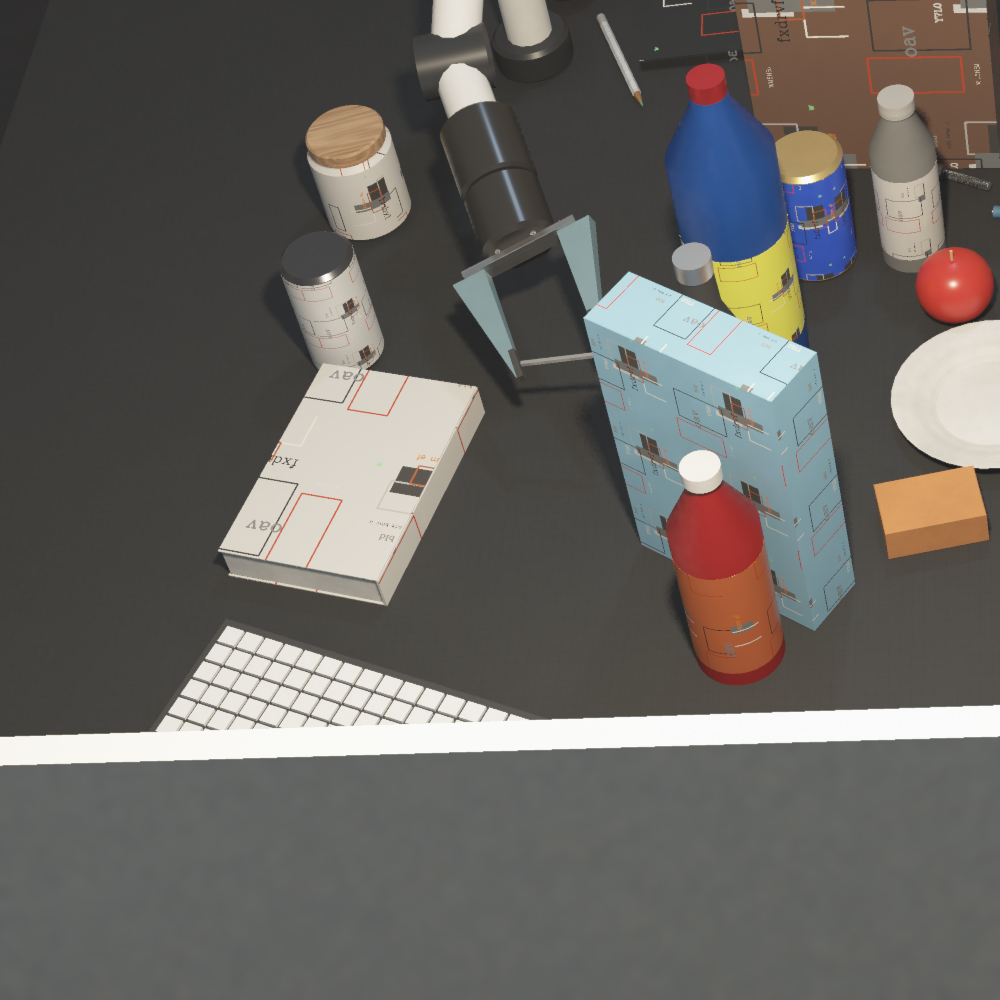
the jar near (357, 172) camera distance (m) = 2.41
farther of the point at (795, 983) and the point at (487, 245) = point at (487, 245)
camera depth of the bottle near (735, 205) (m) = 2.09
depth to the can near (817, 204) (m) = 2.25
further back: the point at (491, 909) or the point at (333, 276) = point at (333, 276)
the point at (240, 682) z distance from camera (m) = 2.14
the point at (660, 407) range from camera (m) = 1.99
